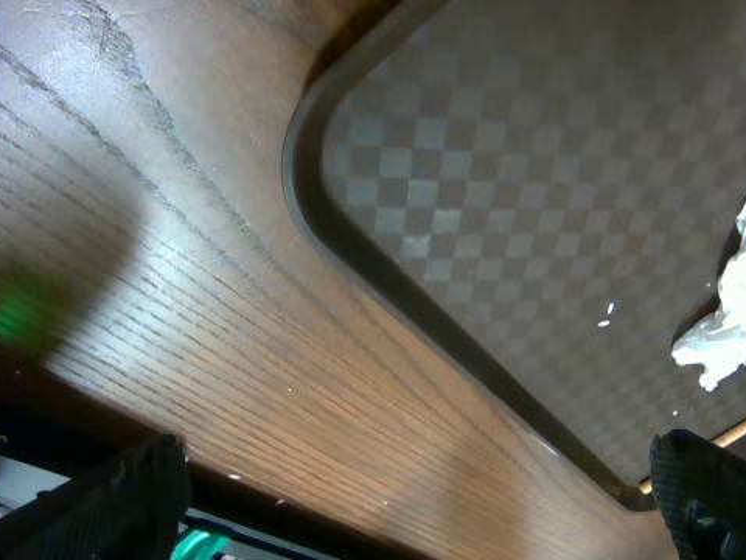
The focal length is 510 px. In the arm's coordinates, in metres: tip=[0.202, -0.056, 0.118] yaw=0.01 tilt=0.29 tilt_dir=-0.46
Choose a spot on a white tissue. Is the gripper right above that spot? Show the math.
White tissue: at (731, 336)
Spot straight below the gripper: (329, 191)
Error right in the picture ≈ 0.219 m
Error up in the picture ≈ -0.104 m
Picture right, in the arm's axes = (cos(yaw), sin(yaw)) = (cos(0.01), sin(0.01)) = (1.000, 0.010)
Picture up, in the arm's axes = (-sin(yaw), cos(yaw)) = (-0.010, 1.000)
Move = error right × picture right + error up × picture up = 0.219 × (1.000, 0.010) + (-0.104) × (-0.010, 1.000) = (0.220, -0.102) m
Target = tip + move = (0.202, -0.056) + (0.220, -0.102) = (0.422, -0.158) m
Distance to move = √(0.220² + (-0.102)²) = 0.242 m
Lined up (within 0.02 m)? 0.242 ≥ 0.02, so no
